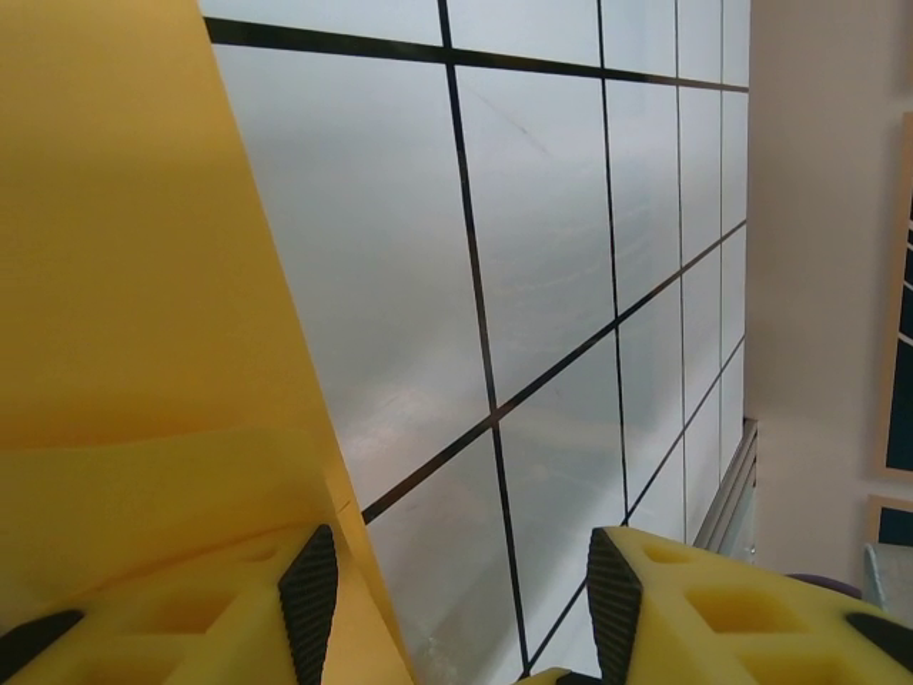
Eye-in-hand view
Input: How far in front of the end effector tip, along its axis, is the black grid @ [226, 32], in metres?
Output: About 0.039m.
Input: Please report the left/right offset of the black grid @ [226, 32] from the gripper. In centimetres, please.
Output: Estimate: 4.0cm left.
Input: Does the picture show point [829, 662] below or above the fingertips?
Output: Point [829, 662] appears below the fingertips in the picture.
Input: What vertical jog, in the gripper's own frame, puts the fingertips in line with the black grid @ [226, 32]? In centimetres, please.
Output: Shift 7.8cm up.
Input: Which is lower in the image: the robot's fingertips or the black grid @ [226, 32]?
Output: The robot's fingertips are lower in the image.
